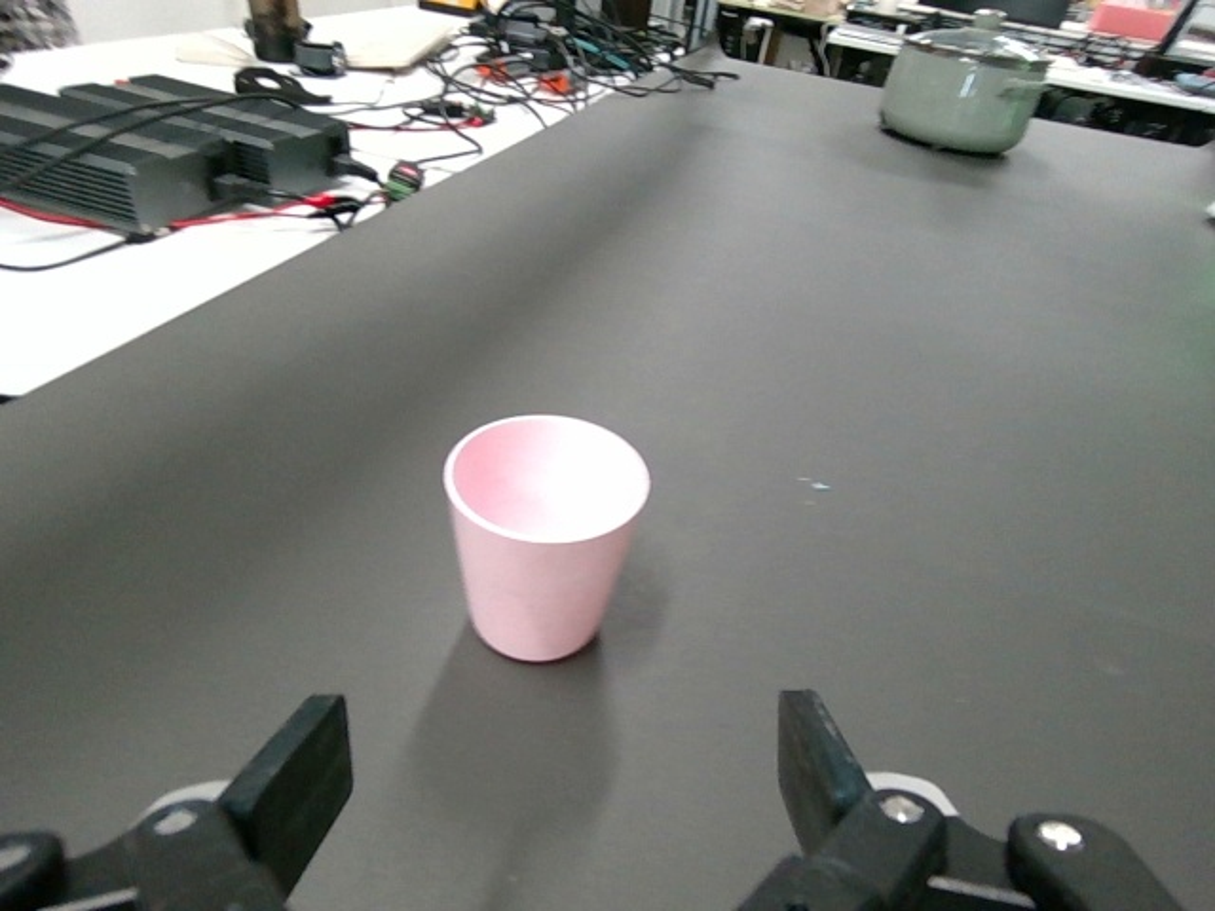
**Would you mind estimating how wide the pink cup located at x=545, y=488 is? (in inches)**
Around 3 in, I'd say.

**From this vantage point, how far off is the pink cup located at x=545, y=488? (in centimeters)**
Depth: 32 cm.

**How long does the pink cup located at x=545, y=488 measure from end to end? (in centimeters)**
Looks like 10 cm.

